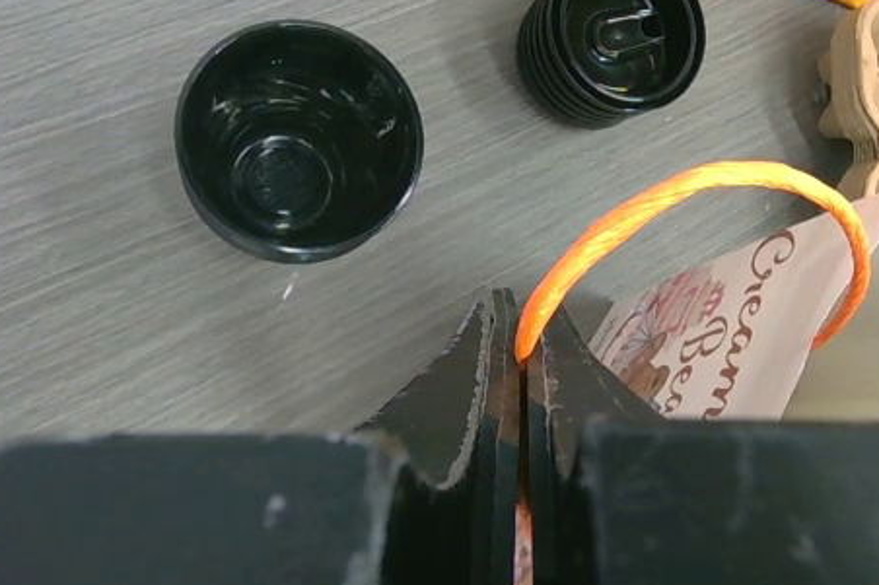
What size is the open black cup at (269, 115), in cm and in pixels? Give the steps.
True size ≈ 8.9 cm
Opposite edges: (208, 54), (380, 226)
Size in the image = √((380 - 208)² + (226 - 54)²) = 243 px
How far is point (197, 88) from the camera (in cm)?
27.2
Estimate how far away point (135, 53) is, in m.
0.377
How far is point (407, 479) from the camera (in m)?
0.041
